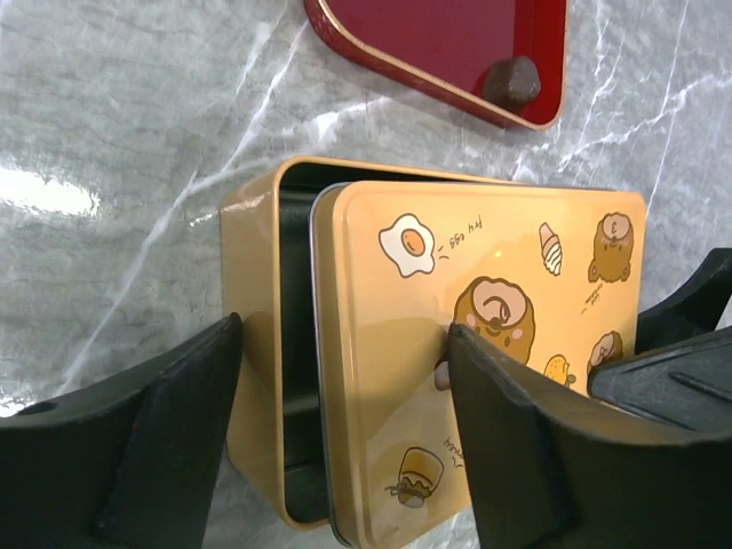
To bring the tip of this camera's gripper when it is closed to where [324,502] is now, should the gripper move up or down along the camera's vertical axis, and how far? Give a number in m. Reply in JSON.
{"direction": "down", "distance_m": 0.059}

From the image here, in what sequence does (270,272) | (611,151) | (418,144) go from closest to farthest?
(270,272)
(418,144)
(611,151)

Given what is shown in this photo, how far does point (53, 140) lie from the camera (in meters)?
0.141

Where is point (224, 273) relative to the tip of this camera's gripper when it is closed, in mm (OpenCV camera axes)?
(-46, -19, 18)

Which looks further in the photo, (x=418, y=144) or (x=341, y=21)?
(x=418, y=144)

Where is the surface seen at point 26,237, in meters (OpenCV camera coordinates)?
(-0.105, -0.012, 0.137)

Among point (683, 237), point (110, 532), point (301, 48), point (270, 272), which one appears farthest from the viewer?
point (683, 237)

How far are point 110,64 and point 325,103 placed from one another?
0.273 feet

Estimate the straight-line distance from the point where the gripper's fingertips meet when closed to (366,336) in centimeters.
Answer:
1.7

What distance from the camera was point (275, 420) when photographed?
0.131 m

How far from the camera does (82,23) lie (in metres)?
0.146

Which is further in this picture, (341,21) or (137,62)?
(341,21)

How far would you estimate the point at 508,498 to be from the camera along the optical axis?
0.290 feet

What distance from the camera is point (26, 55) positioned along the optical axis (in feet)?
0.452

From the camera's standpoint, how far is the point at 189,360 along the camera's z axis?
0.104 metres

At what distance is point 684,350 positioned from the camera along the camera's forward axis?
0.200 metres

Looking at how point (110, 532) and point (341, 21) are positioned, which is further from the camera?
point (341, 21)

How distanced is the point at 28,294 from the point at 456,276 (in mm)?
137

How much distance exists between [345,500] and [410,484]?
0.86 inches

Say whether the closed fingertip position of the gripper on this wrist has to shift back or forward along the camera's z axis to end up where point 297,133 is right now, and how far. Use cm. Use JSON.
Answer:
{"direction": "forward", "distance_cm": 3.9}

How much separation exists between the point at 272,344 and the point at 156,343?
0.169ft

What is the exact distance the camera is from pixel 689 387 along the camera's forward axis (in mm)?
200

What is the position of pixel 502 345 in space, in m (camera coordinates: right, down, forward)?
(0.053, 0.026, 0.171)

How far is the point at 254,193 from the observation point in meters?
0.144

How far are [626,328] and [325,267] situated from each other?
0.593ft

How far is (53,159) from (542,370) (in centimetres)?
19.6

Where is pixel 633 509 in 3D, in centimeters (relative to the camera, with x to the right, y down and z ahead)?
(3.2, 2.8, 5.3)
